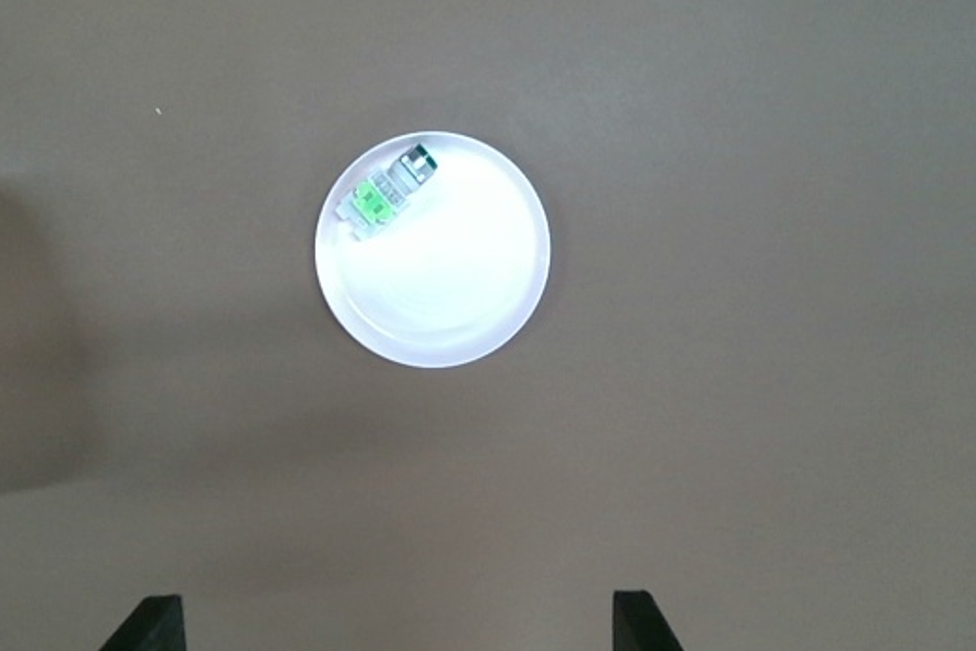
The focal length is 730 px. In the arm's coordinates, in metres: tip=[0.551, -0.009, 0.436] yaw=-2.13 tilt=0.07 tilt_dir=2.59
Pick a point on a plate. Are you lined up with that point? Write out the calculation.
Plate: at (436, 291)
Spot straight below the gripper: (428, 318)
Error right in the image ≈ 0.008 m
Error up in the image ≈ 0.021 m
Image right, in the arm's axes = (cos(yaw), sin(yaw)) = (cos(-2.13), sin(-2.13)) = (-0.531, -0.848)
Image up, in the arm's axes = (-sin(yaw), cos(yaw)) = (0.848, -0.531)
Move = error right * image right + error up * image up = 0.008 * (-0.531, -0.848) + 0.021 * (0.848, -0.531) = (0.014, -0.018) m
Target = tip + move = (0.551, -0.009) + (0.014, -0.018) = (0.565, -0.027) m
Length of the move = sqrt(0.014^2 + (-0.018)^2) = 0.023 m
Lined up (within 0.02 m)? 0.023 >= 0.02, so no
